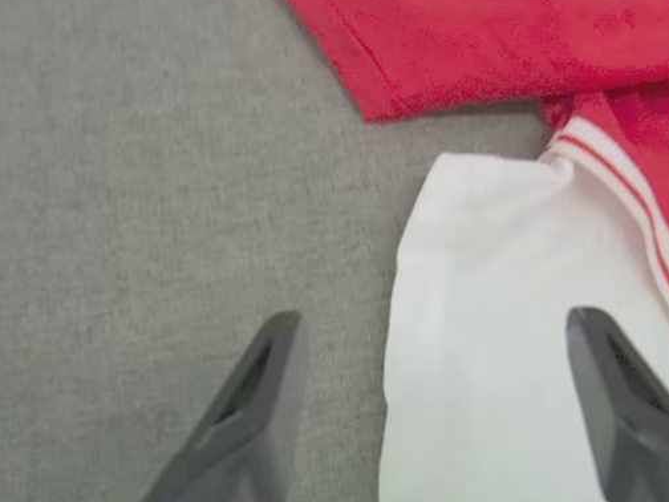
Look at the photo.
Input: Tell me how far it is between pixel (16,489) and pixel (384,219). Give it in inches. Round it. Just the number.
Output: 5
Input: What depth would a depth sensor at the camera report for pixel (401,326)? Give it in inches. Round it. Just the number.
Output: 7
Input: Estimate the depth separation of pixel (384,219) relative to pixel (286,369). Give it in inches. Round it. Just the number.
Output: 4
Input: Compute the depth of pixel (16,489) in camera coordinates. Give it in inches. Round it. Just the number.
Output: 7
